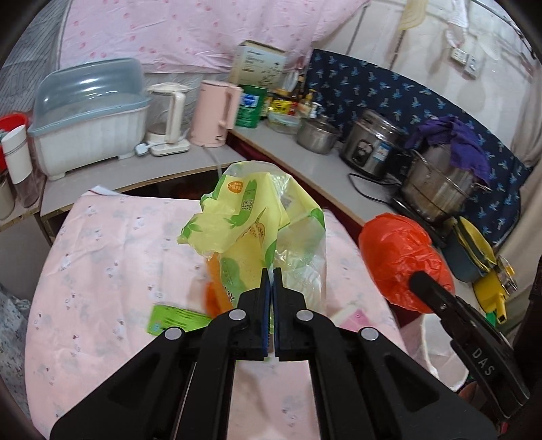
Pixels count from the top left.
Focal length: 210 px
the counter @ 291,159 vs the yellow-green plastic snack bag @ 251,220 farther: counter
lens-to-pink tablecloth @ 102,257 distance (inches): 10.6
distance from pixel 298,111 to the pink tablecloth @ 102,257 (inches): 42.2
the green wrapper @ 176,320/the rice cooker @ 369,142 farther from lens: rice cooker
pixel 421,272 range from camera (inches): 4.9
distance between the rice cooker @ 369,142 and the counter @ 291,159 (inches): 13.3
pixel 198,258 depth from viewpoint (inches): 13.5
